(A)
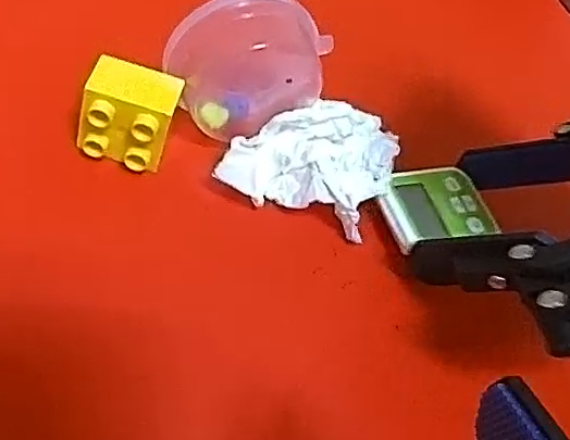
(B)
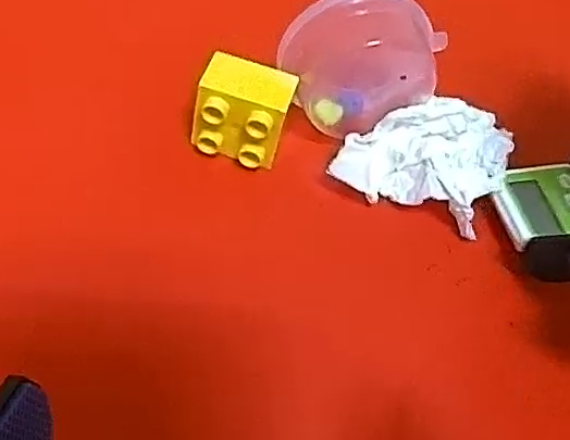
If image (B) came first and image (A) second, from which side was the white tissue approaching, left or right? right
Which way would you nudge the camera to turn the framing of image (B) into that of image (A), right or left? right
